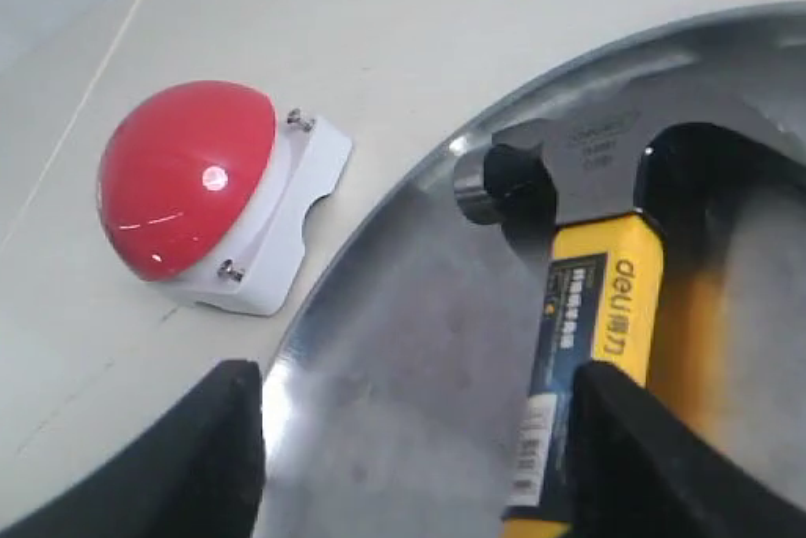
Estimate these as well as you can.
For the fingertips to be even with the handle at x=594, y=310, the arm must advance 4.2 cm.
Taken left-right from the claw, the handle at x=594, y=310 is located 3.7 cm to the right.
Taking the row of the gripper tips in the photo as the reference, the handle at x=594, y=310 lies above it.
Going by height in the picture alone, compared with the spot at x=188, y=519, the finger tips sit higher.
